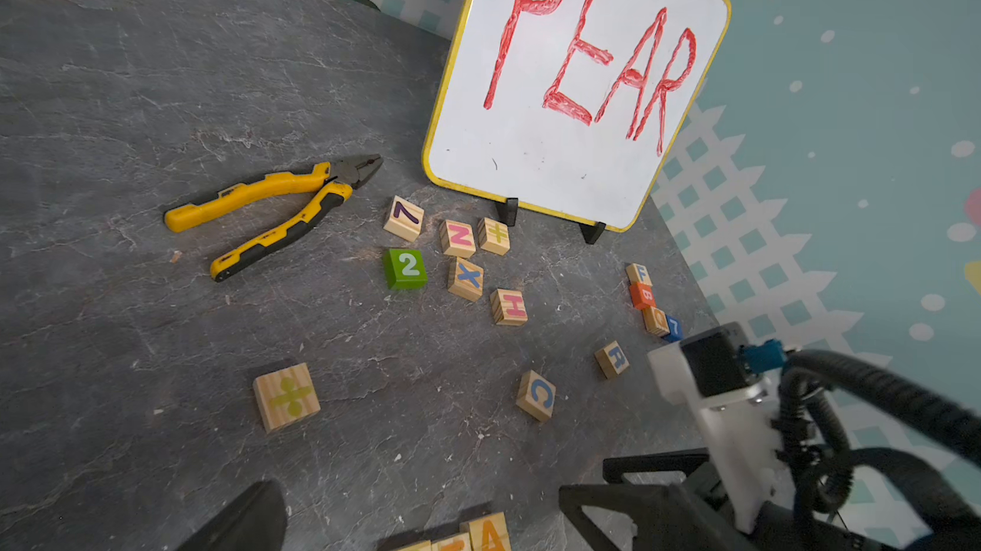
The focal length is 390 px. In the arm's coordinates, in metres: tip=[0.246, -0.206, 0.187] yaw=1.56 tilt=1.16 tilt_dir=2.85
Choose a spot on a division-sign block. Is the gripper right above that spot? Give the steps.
Division-sign block: pixel (286, 395)
Spot straight below the gripper: (296, 545)
Gap right in the picture ~ -0.026 m
Gap up in the picture ~ 0.070 m
Picture right, in the arm's axes = (cos(yaw), sin(yaw)) = (cos(1.56), sin(1.56)) = (0.011, 1.000)
Picture up, in the arm's axes = (-sin(yaw), cos(yaw)) = (-1.000, 0.011)
Move = gap right * picture right + gap up * picture up = -0.026 * (0.011, 1.000) + 0.070 * (-1.000, 0.011) = (-0.070, -0.025) m
Goal = tip + move = (0.246, -0.206) + (-0.070, -0.025) = (0.176, -0.231) m
Length of the move = sqrt((-0.070)**2 + (-0.025)**2) = 0.074 m
Lined up (within 0.02 m)? 0.074 >= 0.02, so no
